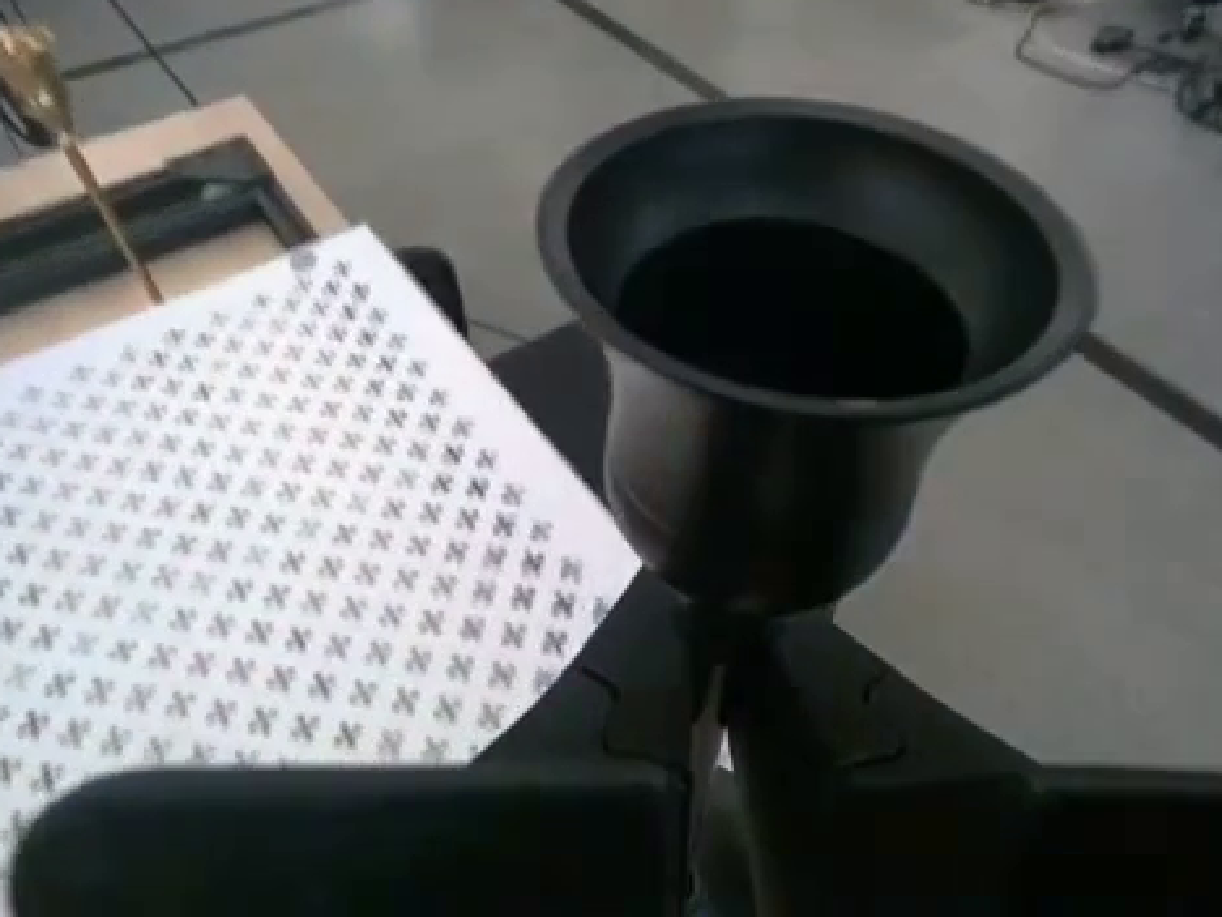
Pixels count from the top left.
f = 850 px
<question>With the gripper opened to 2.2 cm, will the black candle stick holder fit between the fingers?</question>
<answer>no</answer>
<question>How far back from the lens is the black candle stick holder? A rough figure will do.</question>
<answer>Around 9 cm.</answer>
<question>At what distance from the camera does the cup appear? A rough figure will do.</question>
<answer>7 cm or so.</answer>
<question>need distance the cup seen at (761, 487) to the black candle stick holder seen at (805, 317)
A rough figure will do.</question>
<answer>Around 3 cm, point to point.</answer>
